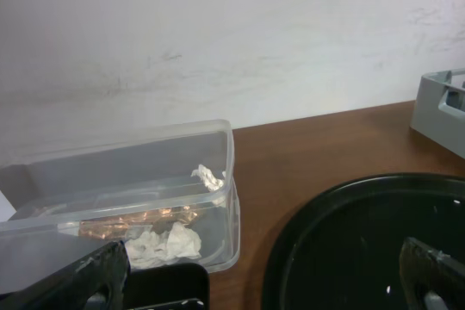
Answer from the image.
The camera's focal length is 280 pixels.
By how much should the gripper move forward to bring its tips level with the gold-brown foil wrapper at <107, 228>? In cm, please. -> 18.9 centimeters
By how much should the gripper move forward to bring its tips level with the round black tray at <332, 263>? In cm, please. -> 14.3 centimeters
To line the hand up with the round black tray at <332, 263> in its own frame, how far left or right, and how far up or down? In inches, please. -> Right 2.8 inches and down 6.3 inches
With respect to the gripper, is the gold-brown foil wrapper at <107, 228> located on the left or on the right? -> Left
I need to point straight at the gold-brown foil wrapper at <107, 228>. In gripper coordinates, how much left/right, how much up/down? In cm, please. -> Left 19.0 centimeters and down 15.3 centimeters
